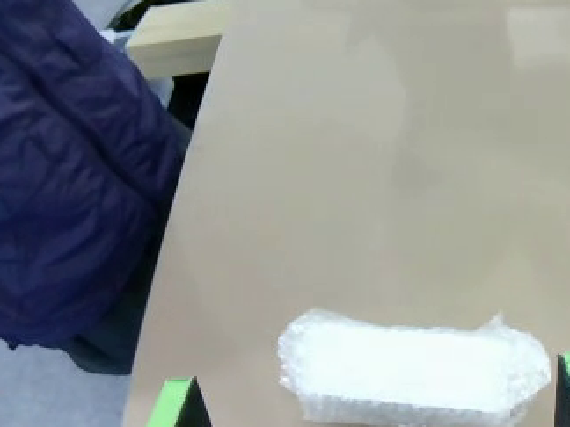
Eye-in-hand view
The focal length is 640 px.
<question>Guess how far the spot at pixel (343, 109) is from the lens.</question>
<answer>23.7 inches</answer>
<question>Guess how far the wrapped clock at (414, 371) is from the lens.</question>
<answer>15.2 inches</answer>
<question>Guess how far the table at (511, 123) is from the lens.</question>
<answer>21.5 inches</answer>
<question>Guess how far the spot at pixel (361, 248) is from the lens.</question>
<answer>20.7 inches</answer>
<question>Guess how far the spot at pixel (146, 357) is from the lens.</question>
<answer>20.8 inches</answer>
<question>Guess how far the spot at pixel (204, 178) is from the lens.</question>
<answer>23.8 inches</answer>
